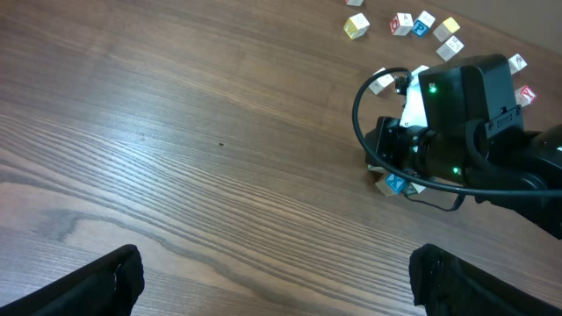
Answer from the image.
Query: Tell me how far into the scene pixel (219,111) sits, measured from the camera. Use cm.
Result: It's 45.8 centimetres away.
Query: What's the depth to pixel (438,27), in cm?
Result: 57.3 centimetres or so.
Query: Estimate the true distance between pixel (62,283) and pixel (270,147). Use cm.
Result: It comes to 39.5 centimetres.
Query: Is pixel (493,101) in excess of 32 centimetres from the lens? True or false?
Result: false
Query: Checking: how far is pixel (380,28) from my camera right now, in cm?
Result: The depth is 56.7 centimetres.
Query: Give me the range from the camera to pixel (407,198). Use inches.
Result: 18.7 inches from the camera.
